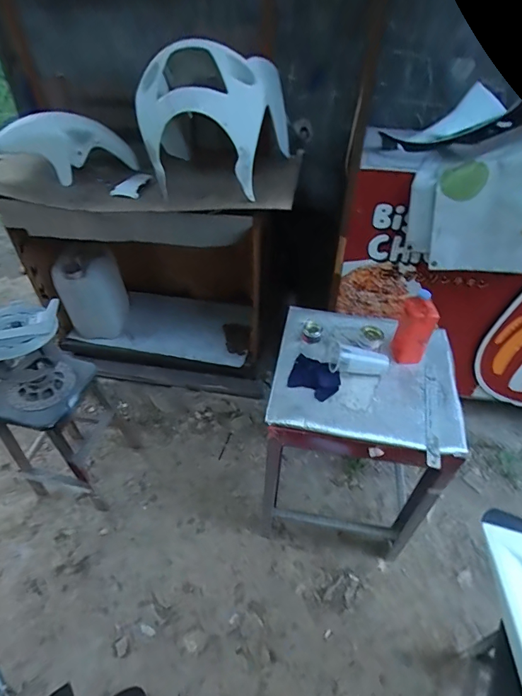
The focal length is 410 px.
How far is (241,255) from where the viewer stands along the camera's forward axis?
1581 mm

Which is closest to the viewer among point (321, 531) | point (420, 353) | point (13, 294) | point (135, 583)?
point (420, 353)

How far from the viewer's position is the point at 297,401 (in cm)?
108.8

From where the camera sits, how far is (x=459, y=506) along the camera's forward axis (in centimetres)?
163.7

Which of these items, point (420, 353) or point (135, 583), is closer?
point (420, 353)

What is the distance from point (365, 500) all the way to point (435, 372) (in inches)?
29.72

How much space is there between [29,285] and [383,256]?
85.67 inches

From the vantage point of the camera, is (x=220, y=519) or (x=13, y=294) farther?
(x=13, y=294)

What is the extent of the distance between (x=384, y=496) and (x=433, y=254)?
0.983m

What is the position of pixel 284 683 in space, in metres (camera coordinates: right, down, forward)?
(0.072, 1.017, 1.235)

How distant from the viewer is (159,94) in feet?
3.846

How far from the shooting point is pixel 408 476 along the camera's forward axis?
162.4 cm

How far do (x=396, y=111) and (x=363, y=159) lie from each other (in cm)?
47.7

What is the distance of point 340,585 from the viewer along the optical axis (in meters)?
1.433

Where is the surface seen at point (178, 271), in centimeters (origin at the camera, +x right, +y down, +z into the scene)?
(-35.6, -32.9, 175.3)

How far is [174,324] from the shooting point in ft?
6.484

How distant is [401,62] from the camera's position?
135.4 cm

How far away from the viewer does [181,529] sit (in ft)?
5.120

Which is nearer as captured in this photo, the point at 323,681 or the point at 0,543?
the point at 323,681

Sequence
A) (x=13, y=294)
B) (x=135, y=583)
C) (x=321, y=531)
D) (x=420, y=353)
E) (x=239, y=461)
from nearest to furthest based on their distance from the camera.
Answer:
1. (x=420, y=353)
2. (x=135, y=583)
3. (x=321, y=531)
4. (x=239, y=461)
5. (x=13, y=294)

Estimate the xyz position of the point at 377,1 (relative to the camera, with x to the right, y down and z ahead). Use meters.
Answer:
(0.359, -1.069, 1.258)

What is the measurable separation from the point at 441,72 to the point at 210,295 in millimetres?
1201

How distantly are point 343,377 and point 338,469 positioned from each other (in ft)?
2.466
